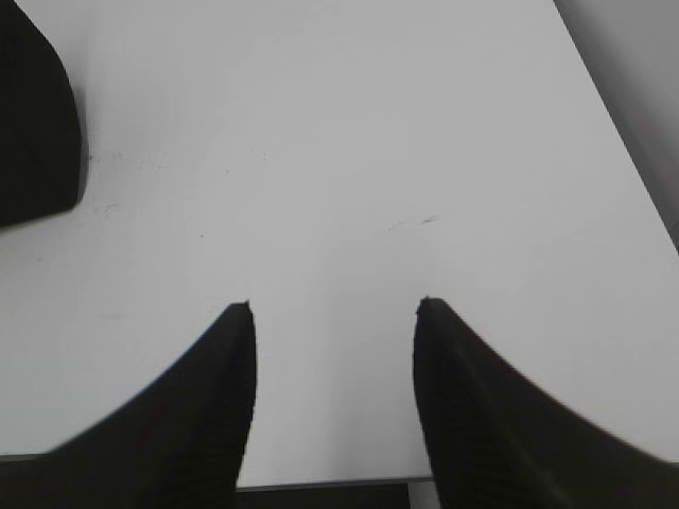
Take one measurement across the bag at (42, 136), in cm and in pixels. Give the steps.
True span ≈ 15.2 cm
Endpoints: (42, 35), (42, 217)
Span in pixels = 217 − 35 = 182 px
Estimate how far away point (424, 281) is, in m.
0.370
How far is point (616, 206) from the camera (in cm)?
40.6
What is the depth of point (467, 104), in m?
0.467
